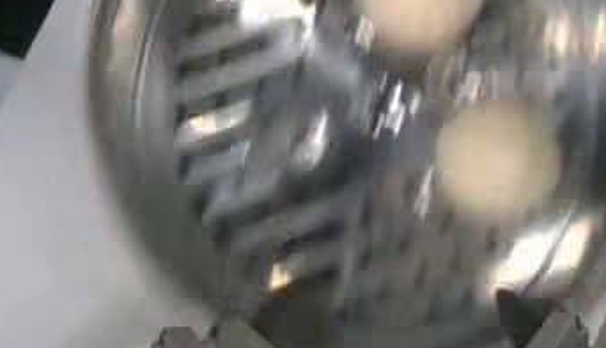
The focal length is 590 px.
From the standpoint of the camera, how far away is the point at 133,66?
0.33 meters

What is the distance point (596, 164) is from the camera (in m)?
0.31

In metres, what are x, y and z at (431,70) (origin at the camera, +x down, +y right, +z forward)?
(-0.062, 0.078, 0.347)

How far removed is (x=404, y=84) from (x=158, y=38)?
14.3cm

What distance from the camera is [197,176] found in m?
0.35

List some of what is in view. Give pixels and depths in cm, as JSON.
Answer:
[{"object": "pot", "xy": [160, 75], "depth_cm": 34.6}]

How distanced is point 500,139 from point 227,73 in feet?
0.55

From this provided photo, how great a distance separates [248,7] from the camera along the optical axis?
35.9 centimetres

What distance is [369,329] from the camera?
340 millimetres

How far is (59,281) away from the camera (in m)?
0.49

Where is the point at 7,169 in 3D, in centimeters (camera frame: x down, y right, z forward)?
(-0.3, -23.4, 49.8)

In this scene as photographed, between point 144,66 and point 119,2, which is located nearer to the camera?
point 119,2

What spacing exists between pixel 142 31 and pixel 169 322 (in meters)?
0.26

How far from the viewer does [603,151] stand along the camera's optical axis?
31.1 centimetres

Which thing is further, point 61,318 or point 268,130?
point 61,318

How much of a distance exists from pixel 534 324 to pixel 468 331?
152mm

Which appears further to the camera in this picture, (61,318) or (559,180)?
(61,318)

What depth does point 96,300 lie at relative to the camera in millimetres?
493
